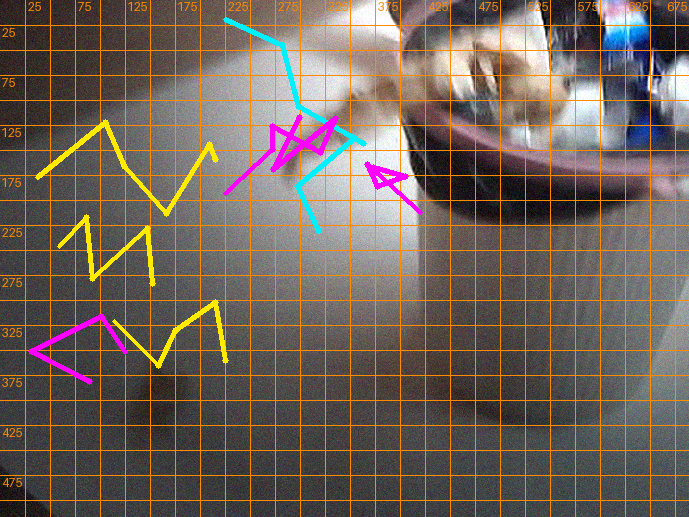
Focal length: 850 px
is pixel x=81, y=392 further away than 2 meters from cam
Nope.

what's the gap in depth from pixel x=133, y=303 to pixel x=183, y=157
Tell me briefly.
It's 0.180 meters farther away.

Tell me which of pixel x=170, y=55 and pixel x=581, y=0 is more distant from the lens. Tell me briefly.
It would be pixel x=170, y=55.

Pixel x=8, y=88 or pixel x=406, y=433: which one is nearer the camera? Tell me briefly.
The closer one is pixel x=406, y=433.

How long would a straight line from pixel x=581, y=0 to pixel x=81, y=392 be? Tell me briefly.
Around 0.478 meters.

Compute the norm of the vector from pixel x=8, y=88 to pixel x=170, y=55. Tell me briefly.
About 0.460 meters, straight-line.

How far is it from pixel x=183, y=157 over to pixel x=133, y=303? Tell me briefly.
roughly 0.232 meters

